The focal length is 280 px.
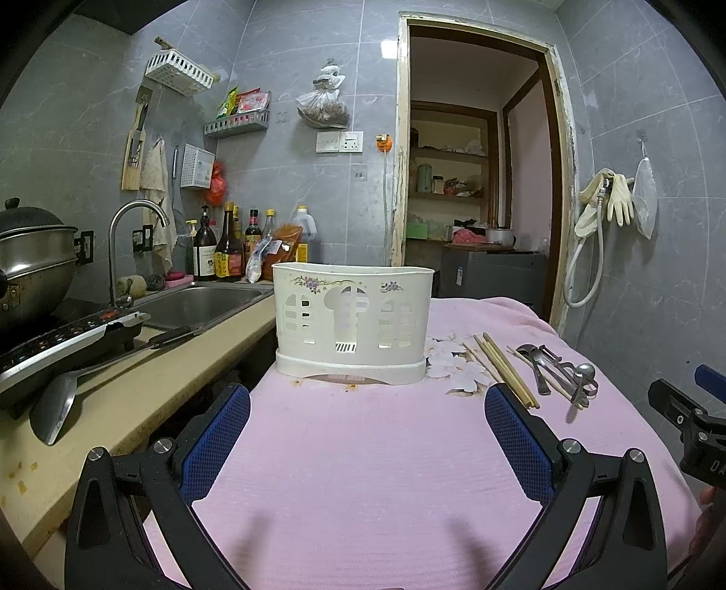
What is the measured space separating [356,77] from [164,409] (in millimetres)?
1161

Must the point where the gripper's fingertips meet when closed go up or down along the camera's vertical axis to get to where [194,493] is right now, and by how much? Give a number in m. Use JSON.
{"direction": "down", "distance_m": 0.019}

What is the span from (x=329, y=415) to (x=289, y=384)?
7.3 centimetres

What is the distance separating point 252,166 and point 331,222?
1.335 feet

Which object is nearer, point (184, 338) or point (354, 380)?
point (354, 380)

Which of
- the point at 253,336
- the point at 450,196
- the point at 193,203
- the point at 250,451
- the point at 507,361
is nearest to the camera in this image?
the point at 250,451

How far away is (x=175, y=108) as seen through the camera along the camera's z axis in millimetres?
610

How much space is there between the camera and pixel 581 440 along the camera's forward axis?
186 millimetres

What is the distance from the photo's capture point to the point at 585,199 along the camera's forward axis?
0.754 m

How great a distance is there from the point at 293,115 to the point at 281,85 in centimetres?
17.8

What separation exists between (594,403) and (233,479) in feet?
1.253

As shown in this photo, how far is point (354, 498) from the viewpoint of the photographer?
0.515 feet

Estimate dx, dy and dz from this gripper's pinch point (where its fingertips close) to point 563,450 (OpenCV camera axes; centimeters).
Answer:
(5.9, 0.8, -7.3)

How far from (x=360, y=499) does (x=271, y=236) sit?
3.063 feet

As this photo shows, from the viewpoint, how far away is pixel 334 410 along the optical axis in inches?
10.22

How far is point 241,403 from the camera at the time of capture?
0.317 ft

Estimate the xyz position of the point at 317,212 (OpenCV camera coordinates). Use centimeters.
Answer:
(-17.1, -33.6, 95.6)

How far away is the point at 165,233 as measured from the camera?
67.0 cm

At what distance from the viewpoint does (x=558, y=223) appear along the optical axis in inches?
36.66

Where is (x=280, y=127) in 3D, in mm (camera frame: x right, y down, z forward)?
(-326, -692, 883)

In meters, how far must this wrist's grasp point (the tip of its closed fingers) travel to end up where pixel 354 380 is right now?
0.186

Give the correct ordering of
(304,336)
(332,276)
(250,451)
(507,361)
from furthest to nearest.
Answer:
(507,361), (304,336), (332,276), (250,451)

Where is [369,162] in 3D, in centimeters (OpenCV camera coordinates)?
(1.5, -51.0, 89.7)

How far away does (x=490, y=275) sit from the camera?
1.289m

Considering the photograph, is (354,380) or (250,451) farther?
(354,380)

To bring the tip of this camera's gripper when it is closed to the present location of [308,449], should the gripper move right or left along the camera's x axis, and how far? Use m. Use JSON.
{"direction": "left", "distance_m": 0.045}

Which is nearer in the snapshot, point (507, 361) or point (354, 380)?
point (354, 380)
